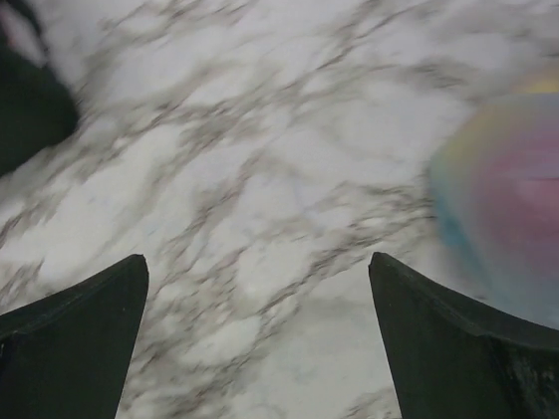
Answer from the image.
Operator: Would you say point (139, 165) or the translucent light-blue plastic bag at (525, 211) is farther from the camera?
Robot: point (139, 165)
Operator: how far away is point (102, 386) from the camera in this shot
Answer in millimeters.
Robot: 108
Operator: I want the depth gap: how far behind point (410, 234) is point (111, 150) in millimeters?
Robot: 72
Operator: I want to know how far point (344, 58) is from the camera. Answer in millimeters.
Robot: 322
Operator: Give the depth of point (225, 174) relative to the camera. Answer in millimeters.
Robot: 331
